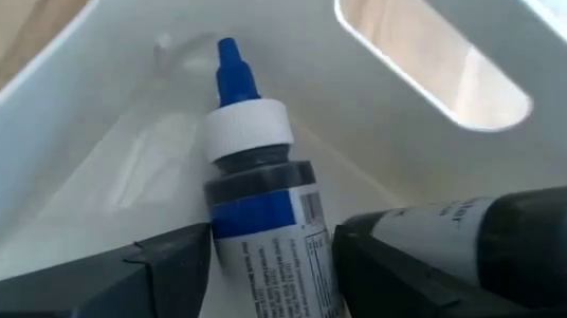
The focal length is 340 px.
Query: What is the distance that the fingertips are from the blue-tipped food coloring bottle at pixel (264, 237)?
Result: 0.02 meters
